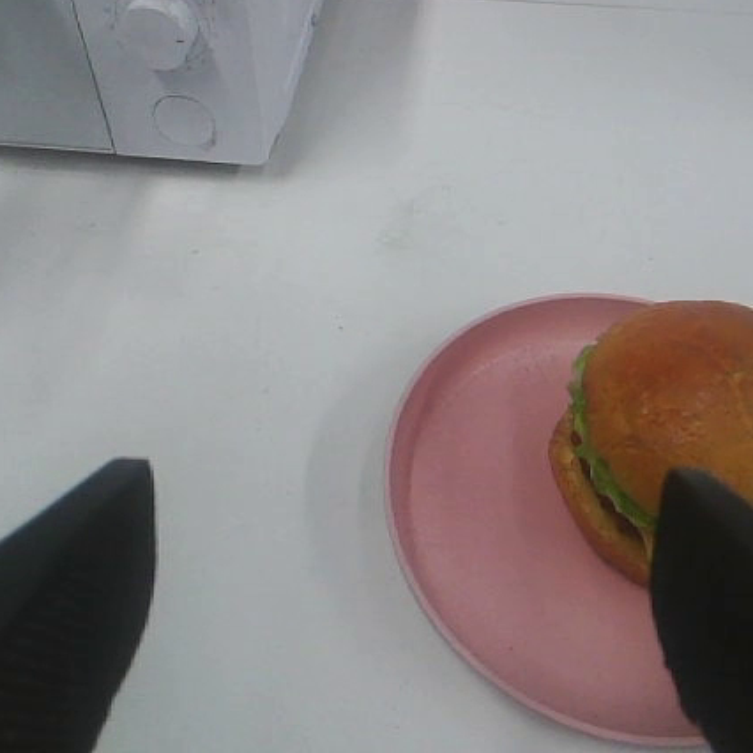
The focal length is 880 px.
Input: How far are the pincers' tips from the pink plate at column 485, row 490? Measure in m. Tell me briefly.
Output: 0.270 meters away.
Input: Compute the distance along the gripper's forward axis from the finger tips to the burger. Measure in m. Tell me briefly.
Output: Still 0.162 meters.
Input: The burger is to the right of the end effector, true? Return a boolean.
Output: true
